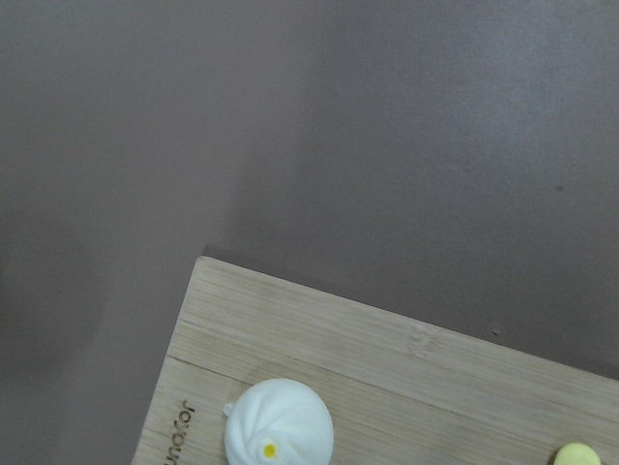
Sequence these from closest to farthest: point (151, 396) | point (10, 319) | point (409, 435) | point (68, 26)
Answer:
point (409, 435)
point (151, 396)
point (10, 319)
point (68, 26)

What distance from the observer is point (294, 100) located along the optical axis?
1.004ft

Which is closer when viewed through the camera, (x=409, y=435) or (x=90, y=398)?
(x=409, y=435)

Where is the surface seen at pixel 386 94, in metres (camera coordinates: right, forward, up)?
(0.051, 0.297, 0.091)

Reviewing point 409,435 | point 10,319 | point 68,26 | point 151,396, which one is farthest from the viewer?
point 68,26

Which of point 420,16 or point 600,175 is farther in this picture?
point 420,16

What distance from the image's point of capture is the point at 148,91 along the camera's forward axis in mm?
323

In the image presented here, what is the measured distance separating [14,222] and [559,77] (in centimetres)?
38.8

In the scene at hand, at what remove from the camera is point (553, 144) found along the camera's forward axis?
27.8 centimetres

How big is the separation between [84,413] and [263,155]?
0.212 meters

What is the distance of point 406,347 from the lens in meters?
0.258

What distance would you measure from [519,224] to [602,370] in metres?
0.096

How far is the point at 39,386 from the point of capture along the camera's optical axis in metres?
0.307

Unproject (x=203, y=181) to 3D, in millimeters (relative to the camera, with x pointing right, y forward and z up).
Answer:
(-73, 309, 34)

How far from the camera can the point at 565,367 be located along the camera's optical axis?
0.245 m

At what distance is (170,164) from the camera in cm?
31.4

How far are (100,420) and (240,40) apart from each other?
27.8 centimetres

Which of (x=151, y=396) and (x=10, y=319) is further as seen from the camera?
(x=10, y=319)

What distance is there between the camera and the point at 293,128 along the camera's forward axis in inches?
11.95

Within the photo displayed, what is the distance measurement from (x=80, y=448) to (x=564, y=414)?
300 mm

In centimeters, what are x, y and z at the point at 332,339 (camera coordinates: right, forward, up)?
(1.3, 26.5, -6.4)

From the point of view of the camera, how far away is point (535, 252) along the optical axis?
0.272 meters

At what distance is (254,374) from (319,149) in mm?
149
